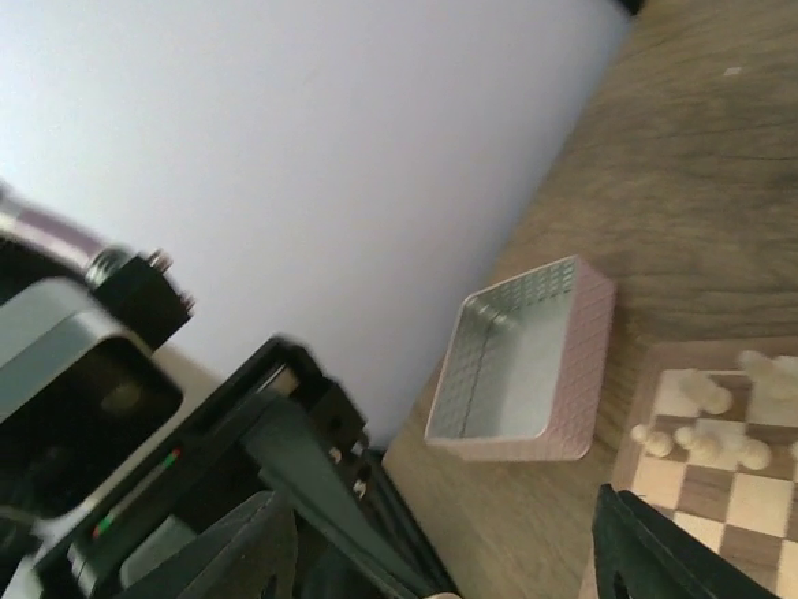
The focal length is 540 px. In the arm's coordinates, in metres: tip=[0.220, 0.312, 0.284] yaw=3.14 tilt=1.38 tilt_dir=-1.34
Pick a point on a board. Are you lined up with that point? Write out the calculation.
Board: at (790, 523)
Going straight down, the gripper lands: below the image
Error right in the image ≈ -0.016 m
Error up in the image ≈ 0.087 m
Image right, in the arm's axes = (cos(yaw), sin(yaw)) = (cos(3.14), sin(3.14)) = (-1.000, 0.002)
Image up, in the arm's axes = (-sin(yaw), cos(yaw)) = (-0.002, -1.000)
Move = error right × image right + error up × image up = -0.016 × (-1.000, 0.002) + 0.087 × (-0.002, -1.000) = (0.016, -0.087) m
Target = tip + move = (0.220, 0.312) + (0.016, -0.087) = (0.236, 0.225) m
Distance to move = √(0.016² + (-0.087)²) = 0.088 m
Lined up (within 0.02 m)? 0.088 ≥ 0.02, so no
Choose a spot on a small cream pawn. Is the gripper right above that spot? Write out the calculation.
Small cream pawn: at (657, 443)
Going straight down, the gripper lands: below the image
Error right in the image ≈ -0.063 m
Error up in the image ≈ 0.157 m
Image right, in the arm's axes = (cos(yaw), sin(yaw)) = (cos(3.14), sin(3.14)) = (-1.000, 0.002)
Image up, in the arm's axes = (-sin(yaw), cos(yaw)) = (-0.002, -1.000)
Move = error right × image right + error up × image up = -0.063 × (-1.000, 0.002) + 0.157 × (-0.002, -1.000) = (0.063, -0.157) m
Target = tip + move = (0.220, 0.312) + (0.063, -0.157) = (0.283, 0.155) m
Distance to move = √(0.063² + (-0.157)²) = 0.169 m
Lined up (within 0.02 m)? 0.169 ≥ 0.02, so no
